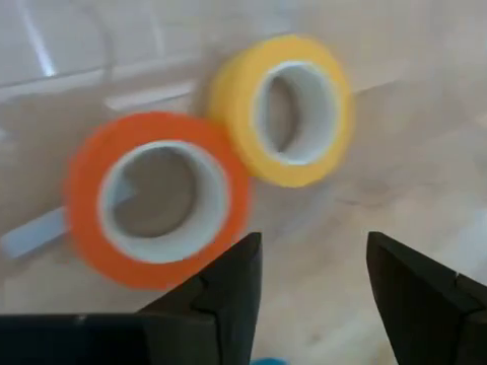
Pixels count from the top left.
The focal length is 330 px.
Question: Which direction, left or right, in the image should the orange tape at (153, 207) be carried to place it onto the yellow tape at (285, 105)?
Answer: right

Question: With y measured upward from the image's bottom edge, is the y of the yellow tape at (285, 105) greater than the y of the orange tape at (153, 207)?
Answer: yes

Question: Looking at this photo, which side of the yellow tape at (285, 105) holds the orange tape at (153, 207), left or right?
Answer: left

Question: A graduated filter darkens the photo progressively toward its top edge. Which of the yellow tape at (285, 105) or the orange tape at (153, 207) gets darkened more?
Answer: the yellow tape

